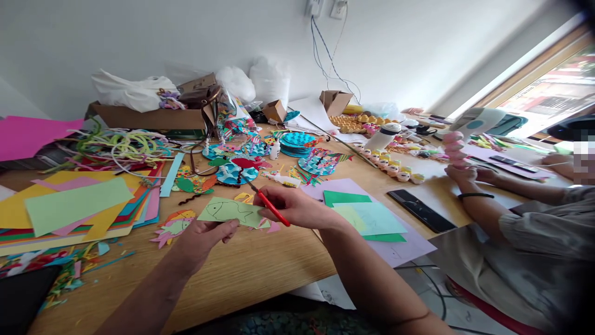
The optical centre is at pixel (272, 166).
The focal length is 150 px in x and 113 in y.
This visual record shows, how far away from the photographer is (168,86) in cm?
51.7

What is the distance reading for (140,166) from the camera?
1.504 ft

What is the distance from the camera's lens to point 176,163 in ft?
1.591

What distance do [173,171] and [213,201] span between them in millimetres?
345

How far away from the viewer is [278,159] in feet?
1.941

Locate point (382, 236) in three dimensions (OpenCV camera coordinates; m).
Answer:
(0.263, 0.221, 0.347)

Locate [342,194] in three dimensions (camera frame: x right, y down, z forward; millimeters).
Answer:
(220, 115, 452)

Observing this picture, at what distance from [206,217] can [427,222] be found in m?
0.573

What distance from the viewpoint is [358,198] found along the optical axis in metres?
0.447

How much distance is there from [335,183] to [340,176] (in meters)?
0.063

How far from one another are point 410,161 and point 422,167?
0.058 meters

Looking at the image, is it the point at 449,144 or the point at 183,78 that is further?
the point at 183,78

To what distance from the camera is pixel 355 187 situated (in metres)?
0.487

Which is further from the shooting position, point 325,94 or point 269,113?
point 325,94

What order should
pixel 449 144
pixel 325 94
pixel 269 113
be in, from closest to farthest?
pixel 449 144, pixel 269 113, pixel 325 94

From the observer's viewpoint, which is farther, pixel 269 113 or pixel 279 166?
pixel 269 113

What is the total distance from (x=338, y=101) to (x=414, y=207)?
0.985 metres

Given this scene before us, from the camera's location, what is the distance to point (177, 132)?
587mm

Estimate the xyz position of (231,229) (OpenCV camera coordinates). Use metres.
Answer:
(-0.055, 0.112, 0.197)

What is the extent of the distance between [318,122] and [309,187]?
26.92 inches

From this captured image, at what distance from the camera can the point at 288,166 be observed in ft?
1.823

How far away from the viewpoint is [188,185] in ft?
1.395

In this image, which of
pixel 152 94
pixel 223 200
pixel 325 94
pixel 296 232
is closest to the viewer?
pixel 223 200
